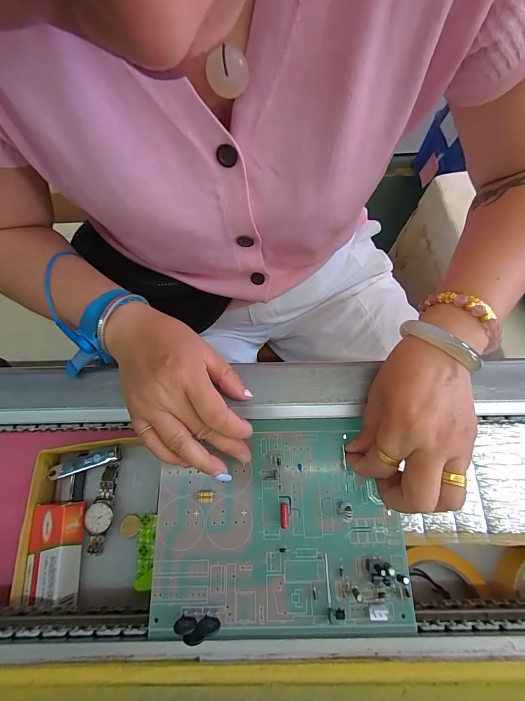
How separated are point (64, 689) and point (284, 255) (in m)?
0.369

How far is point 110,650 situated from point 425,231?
2.615 feet

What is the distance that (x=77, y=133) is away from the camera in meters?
0.192

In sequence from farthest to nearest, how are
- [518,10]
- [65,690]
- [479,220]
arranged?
1. [479,220]
2. [65,690]
3. [518,10]

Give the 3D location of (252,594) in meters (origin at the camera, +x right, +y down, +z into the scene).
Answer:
(-0.007, 0.175, 0.223)

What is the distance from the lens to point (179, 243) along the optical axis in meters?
0.270

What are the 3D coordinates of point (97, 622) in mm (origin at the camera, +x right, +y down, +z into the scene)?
(-120, 198, 226)

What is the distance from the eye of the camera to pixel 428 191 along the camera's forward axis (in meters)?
0.636

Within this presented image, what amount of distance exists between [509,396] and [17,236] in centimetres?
44.5

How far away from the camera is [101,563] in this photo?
0.297m

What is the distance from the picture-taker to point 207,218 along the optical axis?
25.3 centimetres

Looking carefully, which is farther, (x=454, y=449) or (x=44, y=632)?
(x=44, y=632)

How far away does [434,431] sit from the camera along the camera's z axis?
0.195 metres

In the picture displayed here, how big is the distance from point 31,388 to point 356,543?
0.968ft

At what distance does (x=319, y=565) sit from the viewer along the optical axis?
0.229 metres

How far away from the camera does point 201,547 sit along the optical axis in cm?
23.4

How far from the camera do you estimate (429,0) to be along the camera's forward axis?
0.160 meters

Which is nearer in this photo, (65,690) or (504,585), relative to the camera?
(65,690)

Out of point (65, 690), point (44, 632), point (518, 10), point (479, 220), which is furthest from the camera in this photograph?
point (479, 220)

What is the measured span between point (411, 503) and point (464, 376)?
9.4cm

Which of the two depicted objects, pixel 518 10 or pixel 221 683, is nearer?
pixel 518 10

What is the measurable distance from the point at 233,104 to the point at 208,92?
0.055 feet

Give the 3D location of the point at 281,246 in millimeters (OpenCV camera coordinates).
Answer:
(18, -102, 303)
